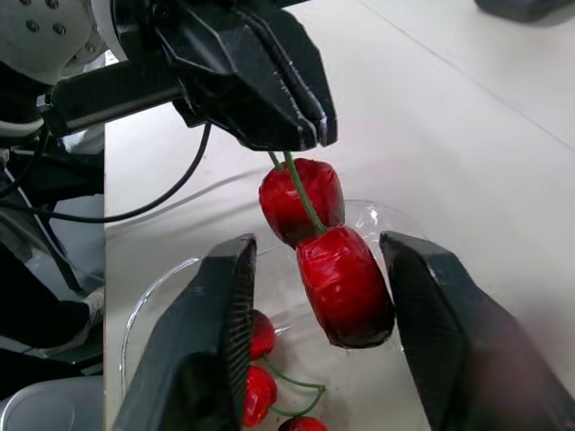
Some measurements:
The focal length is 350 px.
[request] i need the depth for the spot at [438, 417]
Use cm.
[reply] around 6.5 cm
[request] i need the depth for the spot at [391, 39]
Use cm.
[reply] around 43.2 cm
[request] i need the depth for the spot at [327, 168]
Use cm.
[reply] around 9.9 cm
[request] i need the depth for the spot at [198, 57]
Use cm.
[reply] around 7.9 cm
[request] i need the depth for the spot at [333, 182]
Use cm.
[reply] around 10.0 cm
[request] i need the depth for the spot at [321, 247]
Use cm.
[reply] around 8.5 cm
